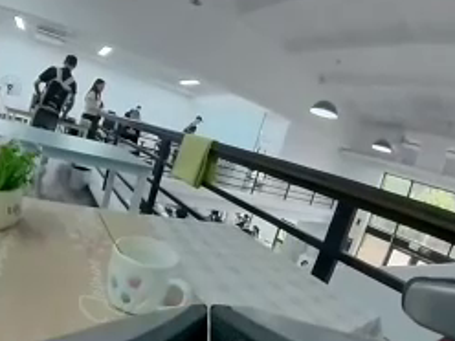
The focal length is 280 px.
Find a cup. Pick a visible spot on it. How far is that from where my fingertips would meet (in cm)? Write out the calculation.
Where the fingertips would meet: at (215, 303), depth ≈ 11.0 cm
Cup: at (142, 270), depth ≈ 25.7 cm
Ahead = object depth - fingertip depth = 25.7 - 11.0 = 14.7 cm
Right of the fingertips ≈ -6.1 cm
Down from the fingertips ≈ 3.8 cm
Total distance = √(ahead² + right² + down²) = √(14.7² + (-6.1)² + 3.8²) = 16.4 cm
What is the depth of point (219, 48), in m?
3.327
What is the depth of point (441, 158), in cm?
322.9
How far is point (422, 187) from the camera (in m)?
3.432
